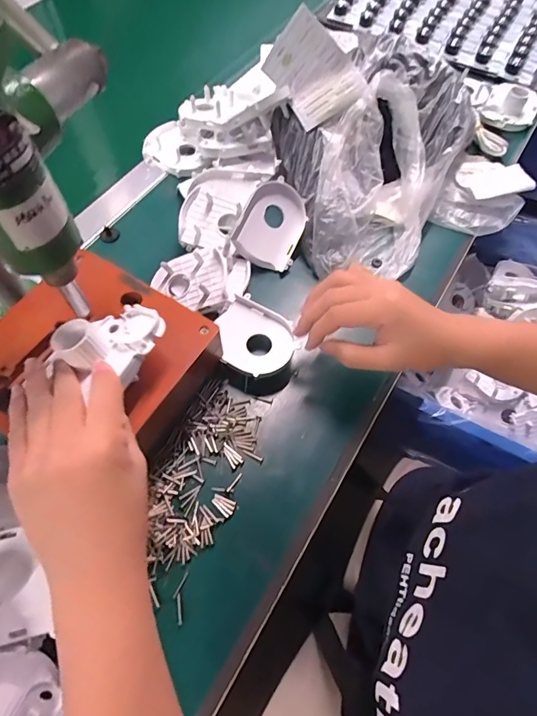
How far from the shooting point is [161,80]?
1488 millimetres

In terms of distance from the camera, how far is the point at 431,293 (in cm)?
48.6

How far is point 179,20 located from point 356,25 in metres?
0.997

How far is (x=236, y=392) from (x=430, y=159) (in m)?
0.323

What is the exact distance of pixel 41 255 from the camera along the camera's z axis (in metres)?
0.224

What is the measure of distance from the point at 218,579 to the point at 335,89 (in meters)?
0.480

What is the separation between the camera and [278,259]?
1.436 feet

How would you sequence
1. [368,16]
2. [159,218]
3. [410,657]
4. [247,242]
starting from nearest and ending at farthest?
1. [410,657]
2. [247,242]
3. [159,218]
4. [368,16]

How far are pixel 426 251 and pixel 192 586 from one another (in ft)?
1.358

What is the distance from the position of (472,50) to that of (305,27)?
0.356 metres

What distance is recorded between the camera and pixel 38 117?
20.6 centimetres

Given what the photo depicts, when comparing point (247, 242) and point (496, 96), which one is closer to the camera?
point (247, 242)

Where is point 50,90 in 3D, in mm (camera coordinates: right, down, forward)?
(-109, -134, 209)

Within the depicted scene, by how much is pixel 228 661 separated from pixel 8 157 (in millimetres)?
321

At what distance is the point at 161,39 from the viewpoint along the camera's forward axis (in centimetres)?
136.8

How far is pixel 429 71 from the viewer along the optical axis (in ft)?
1.487

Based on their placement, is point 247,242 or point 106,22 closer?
point 247,242

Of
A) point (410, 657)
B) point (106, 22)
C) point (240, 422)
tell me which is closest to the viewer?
point (410, 657)

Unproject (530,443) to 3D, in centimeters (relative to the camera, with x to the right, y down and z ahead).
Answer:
(38.6, 12.5, 61.6)

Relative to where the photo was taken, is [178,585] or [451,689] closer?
[451,689]

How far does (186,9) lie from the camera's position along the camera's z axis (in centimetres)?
131.8

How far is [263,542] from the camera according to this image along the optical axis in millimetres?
324

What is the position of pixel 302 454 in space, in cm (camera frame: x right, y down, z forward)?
(2.9, 8.3, 35.9)
